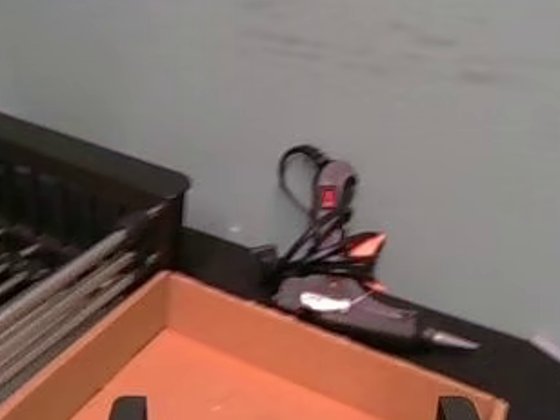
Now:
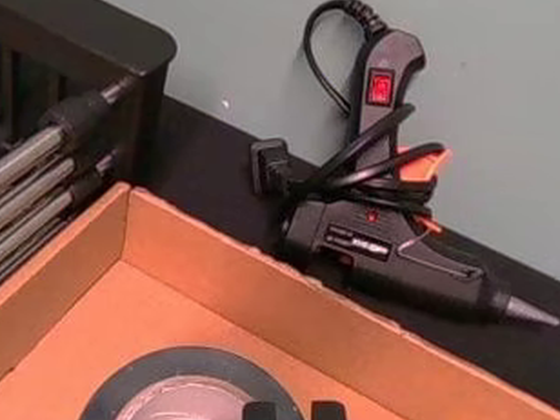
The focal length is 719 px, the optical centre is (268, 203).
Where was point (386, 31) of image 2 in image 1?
[329, 162]
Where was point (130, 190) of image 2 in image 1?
[169, 274]
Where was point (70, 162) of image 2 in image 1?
[130, 254]
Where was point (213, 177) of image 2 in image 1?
[228, 276]
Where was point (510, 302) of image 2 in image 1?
[437, 334]
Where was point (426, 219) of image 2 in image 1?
[373, 283]
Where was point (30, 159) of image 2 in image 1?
[104, 250]
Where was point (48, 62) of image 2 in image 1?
[114, 200]
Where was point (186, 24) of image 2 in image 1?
[202, 176]
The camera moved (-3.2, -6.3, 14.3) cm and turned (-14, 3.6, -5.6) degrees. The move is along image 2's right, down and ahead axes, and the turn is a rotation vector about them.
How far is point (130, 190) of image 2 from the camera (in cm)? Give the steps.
Same point in image 1: (169, 274)
Lens distortion: small
Corrected for the turn = (169, 274) rotated by (14, -3.6, 5.6) degrees = (124, 85)
Parallax in y = 85 - 190 = -105 px
Pixels from centre = 85 - 203 = -118 px
Depth = (focal length · move down - pixels from centre · move ahead) / parallax = (719 · (-6.3) - (-118) · 14.3) / (-105) = (-4529.7 - (-1687.4)) / (-105) = -2842.3 / (-105) = 27.1 cm
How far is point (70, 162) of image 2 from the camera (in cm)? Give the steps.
Same point in image 1: (130, 254)
Lens distortion: small
Corrected for the turn = (130, 254) rotated by (14, -3.6, 5.6) degrees = (84, 60)
Parallax in y = 60 - 162 = -102 px
Pixels from centre = 60 - 203 = -143 px
Depth = (focal length · move down - pixels from centre · move ahead) / parallax = (719 · (-6.3) - (-143) · 14.3) / (-102) = (-4529.7 - (-2044.9)) / (-102) = -2484.8 / (-102) = 24.4 cm
